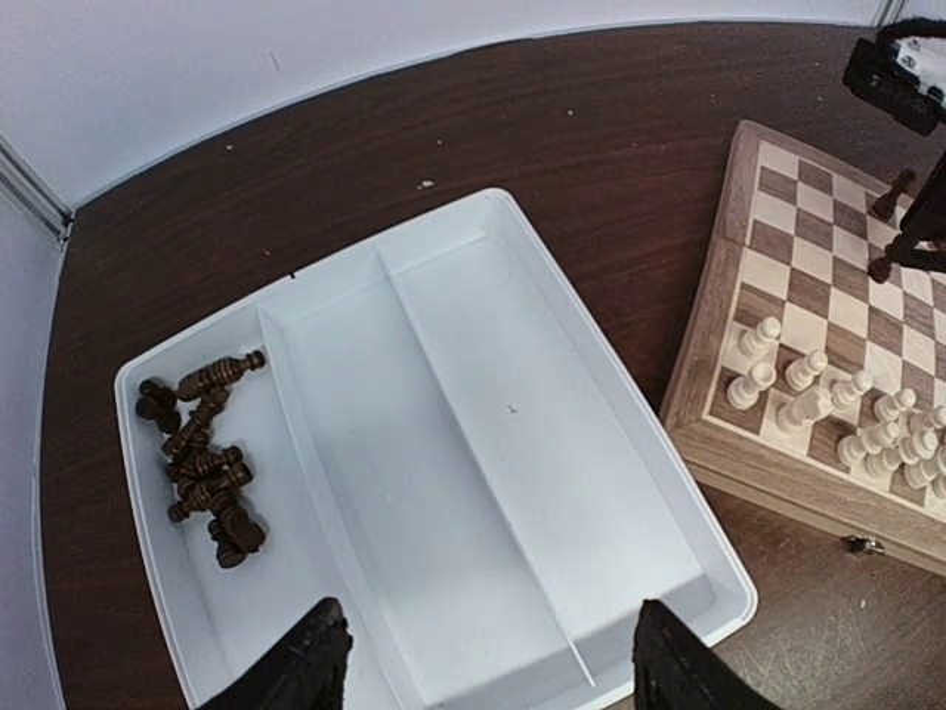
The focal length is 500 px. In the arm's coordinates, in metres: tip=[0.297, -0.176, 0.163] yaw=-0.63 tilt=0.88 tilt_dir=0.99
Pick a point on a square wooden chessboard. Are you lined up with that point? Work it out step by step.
Square wooden chessboard: at (795, 235)
Where the gripper would land if it went straight down: (508, 609)
Error right in the picture: about 0.195 m
Error up in the picture: about 0.211 m
Picture right, in the arm's axes = (cos(yaw), sin(yaw)) = (cos(-0.63), sin(-0.63)) = (0.808, -0.589)
Picture up, in the arm's axes = (-sin(yaw), cos(yaw)) = (0.589, 0.808)
Move = error right * picture right + error up * picture up = 0.195 * (0.808, -0.589) + 0.211 * (0.589, 0.808) = (0.282, 0.056) m
New position = tip + move = (0.297, -0.176) + (0.282, 0.056) = (0.579, -0.120) m
Length of the move = sqrt(0.282^2 + 0.056^2) = 0.288 m
Lined up (within 0.02 m)? 0.288 >= 0.02, so no
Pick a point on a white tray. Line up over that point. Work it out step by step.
White tray: at (470, 477)
Where the gripper would land if it went straight down: (508, 609)
Error right in the picture: about -0.019 m
Error up in the picture: about 0.069 m
Picture right, in the arm's axes = (cos(yaw), sin(yaw)) = (cos(-0.63), sin(-0.63)) = (0.808, -0.589)
Picture up, in the arm's axes = (-sin(yaw), cos(yaw)) = (0.589, 0.808)
Move = error right * picture right + error up * picture up = -0.019 * (0.808, -0.589) + 0.069 * (0.589, 0.808) = (0.025, 0.067) m
New position = tip + move = (0.297, -0.176) + (0.025, 0.067) = (0.322, -0.109) m
Length of the move = sqrt(0.025^2 + 0.067^2) = 0.072 m
Already lined up (within 0.02 m)? 0.072 >= 0.02, so no
